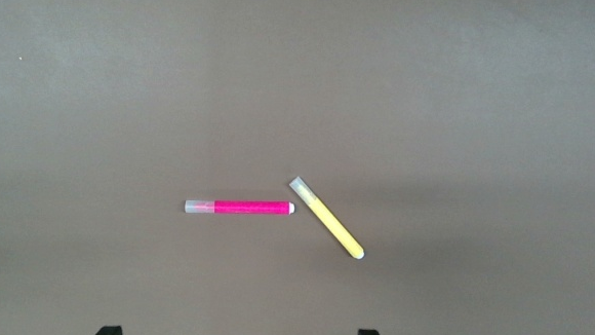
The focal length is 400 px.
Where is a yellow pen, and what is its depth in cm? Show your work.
Location: (328, 219)
Opposite edges: (294, 180), (362, 257)
Apparent span = √((362 − 294)² + (257 − 180)²) = 103 px
True span ≈ 13.5 cm
Distance from the camera = focal length × true span / apparent span = 400 × 13.5 / 103 = 52.4 cm
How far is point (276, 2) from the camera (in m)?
0.45
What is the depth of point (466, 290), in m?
0.54
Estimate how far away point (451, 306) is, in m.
0.54
